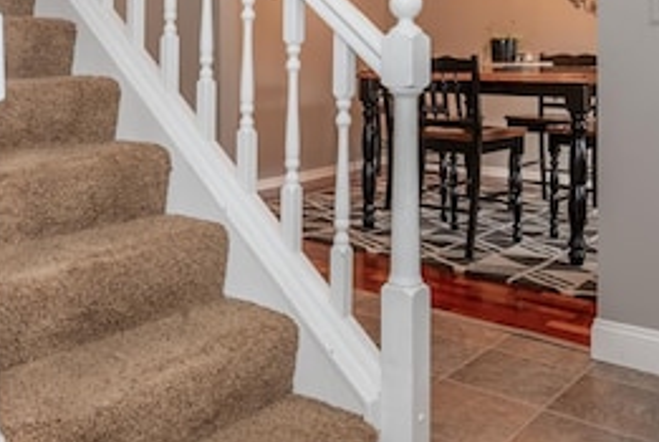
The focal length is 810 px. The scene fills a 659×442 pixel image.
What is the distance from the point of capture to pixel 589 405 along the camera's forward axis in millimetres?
2496

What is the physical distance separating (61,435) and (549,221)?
3.86 m

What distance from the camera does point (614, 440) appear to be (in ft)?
7.48

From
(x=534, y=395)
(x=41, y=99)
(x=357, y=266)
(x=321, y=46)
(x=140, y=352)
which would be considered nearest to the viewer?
(x=140, y=352)

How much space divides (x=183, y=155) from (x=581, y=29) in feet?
16.2

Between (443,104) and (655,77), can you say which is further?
(443,104)

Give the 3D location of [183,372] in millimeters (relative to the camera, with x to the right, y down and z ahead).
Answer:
(-311, 314, 1750)

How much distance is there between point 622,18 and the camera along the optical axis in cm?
263

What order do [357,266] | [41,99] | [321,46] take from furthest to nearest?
[321,46] → [357,266] → [41,99]

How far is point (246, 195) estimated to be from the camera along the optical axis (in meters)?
2.16

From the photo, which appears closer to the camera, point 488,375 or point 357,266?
point 488,375

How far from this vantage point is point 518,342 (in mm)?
3020

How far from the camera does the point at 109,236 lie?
1.98 meters

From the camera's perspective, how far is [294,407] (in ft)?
6.53

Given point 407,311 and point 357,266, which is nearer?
point 407,311

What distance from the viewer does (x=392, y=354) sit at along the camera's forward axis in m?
1.91

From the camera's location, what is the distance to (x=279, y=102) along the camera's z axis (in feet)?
20.3

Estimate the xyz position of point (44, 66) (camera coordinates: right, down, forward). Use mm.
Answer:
(-876, -474, 2427)

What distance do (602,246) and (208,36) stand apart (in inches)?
59.1

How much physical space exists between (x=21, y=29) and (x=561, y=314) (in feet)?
7.46

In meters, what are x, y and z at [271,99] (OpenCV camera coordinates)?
(-0.44, -0.92, 6.06)

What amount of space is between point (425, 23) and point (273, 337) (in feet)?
18.9

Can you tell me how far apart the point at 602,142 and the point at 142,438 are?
1810 mm
